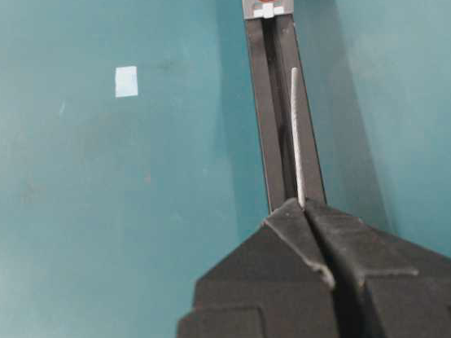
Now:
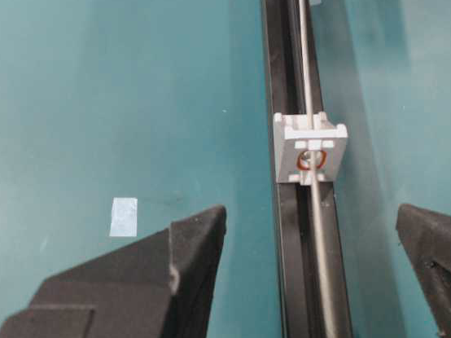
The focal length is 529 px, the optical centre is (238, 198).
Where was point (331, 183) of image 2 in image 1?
[291, 14]
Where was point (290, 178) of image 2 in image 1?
[255, 13]
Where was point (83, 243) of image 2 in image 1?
[94, 105]
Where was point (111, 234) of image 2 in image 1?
[117, 95]
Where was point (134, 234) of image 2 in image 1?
[137, 94]
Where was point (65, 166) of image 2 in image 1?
[73, 48]
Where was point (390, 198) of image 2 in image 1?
[354, 41]
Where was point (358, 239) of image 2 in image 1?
[327, 76]
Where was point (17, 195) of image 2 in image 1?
[35, 75]
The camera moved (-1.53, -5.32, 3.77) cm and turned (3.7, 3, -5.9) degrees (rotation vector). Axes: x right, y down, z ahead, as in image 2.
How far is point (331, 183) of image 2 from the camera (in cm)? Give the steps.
In image 1: (291, 14)
Lens distortion: small
Corrected for the turn = (291, 14) rotated by (-3.7, -3, 5.9) degrees = (279, 57)
Parallax in y = 57 - 183 = -126 px
Pixels from centre = 57 - 198 = -141 px
Depth = (focal length * move down - pixels from centre * move ahead) / parallax = (529 * (-5.32) - (-141) * 3.77) / (-126) = (-2814.28 - (-531.57)) / (-126) = -2282.71 / (-126) = 18.1 cm
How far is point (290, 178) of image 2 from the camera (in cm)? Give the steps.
In image 1: (255, 13)
Lens distortion: small
Corrected for the turn = (255, 13) rotated by (-3.7, -3, 5.9) degrees = (244, 52)
Parallax in y = 52 - 178 = -126 px
Pixels from centre = 52 - 198 = -146 px
Depth = (focal length * move down - pixels from centre * move ahead) / parallax = (529 * (-5.32) - (-146) * 3.77) / (-126) = (-2814.28 - (-550.42)) / (-126) = -2263.86 / (-126) = 18.0 cm
